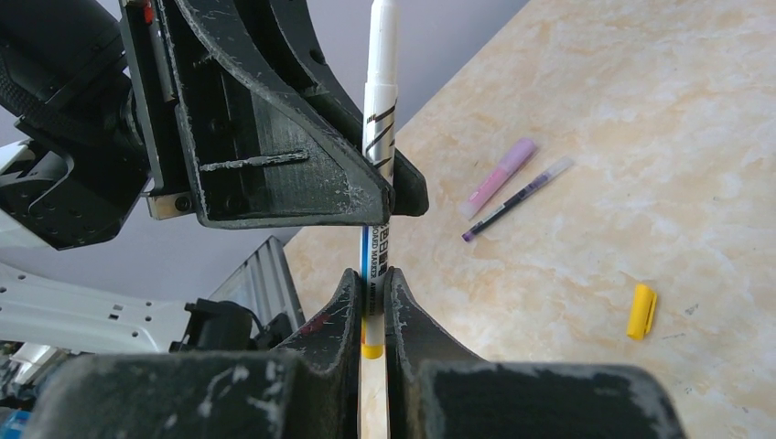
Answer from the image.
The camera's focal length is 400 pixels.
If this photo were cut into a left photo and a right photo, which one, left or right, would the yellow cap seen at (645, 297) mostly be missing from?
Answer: left
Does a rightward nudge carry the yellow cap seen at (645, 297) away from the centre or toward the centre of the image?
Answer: away from the centre
